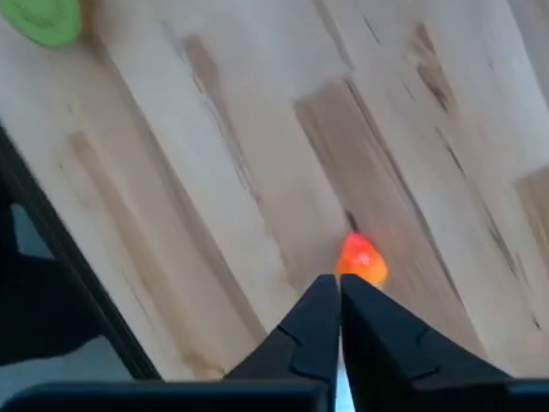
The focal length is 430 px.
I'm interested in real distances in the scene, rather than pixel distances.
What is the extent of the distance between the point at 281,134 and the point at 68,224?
17.0 centimetres

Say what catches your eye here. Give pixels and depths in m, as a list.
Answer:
- small orange fruit (361, 259): 0.253 m

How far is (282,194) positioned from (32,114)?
0.586 feet

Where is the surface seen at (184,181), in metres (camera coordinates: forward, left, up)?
(0.288, 0.059, 0.016)

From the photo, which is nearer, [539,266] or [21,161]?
[539,266]

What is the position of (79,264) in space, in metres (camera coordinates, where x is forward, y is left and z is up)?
(0.322, 0.143, -0.044)

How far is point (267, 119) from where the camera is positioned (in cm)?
26.7

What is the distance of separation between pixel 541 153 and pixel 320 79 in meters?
0.14

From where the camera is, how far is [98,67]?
0.922 ft

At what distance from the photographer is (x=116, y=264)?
0.32m

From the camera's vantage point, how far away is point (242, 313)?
0.997 feet

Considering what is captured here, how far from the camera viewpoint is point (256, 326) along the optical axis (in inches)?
11.97

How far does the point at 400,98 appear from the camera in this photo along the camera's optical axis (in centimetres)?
24.8

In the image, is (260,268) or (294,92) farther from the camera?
(260,268)

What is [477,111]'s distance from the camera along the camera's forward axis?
9.46 inches

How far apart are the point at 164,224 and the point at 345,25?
0.17m

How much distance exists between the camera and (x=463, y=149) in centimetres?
24.7

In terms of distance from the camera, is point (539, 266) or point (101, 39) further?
point (101, 39)
